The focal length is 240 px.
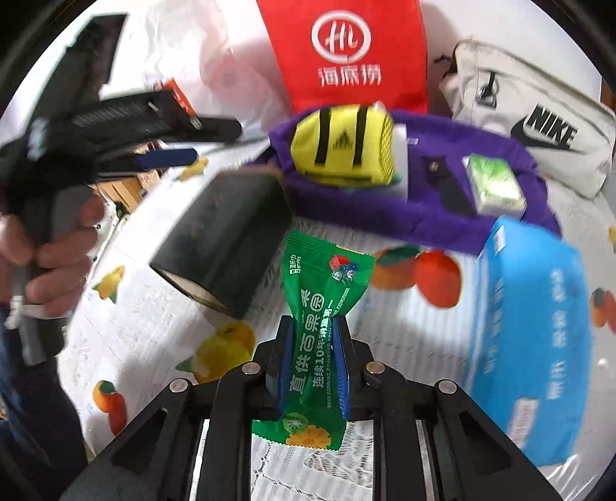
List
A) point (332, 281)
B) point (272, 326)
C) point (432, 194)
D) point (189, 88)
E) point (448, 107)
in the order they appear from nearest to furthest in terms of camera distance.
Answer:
point (332, 281) < point (272, 326) < point (432, 194) < point (189, 88) < point (448, 107)

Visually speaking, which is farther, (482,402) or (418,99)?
(418,99)

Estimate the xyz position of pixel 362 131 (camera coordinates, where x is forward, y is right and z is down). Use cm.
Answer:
(17.6, 4.1, -11.0)

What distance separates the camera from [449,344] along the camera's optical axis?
142 millimetres

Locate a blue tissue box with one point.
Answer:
(535, 332)

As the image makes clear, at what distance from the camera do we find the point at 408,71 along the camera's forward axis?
8.95 inches

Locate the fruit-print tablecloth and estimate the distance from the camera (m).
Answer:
(404, 339), 0.153 m

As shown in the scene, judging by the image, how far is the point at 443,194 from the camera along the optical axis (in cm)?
21.3

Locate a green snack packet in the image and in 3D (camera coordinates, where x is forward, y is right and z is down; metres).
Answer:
(322, 308), at (0.116, 0.005, 0.023)

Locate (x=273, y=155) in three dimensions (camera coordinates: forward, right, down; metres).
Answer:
(0.281, -0.050, -0.138)

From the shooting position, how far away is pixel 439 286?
16.8 centimetres

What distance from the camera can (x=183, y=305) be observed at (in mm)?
208

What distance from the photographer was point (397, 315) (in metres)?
0.16

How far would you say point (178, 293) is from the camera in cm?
21.8

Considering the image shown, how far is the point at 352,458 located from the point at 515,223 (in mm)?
190

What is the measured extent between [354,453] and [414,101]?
40.5cm

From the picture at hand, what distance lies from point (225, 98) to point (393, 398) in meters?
0.40

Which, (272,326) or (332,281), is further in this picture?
(272,326)

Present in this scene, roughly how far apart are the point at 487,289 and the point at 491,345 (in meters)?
0.05

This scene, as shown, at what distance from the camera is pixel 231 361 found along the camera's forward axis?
6.57 inches
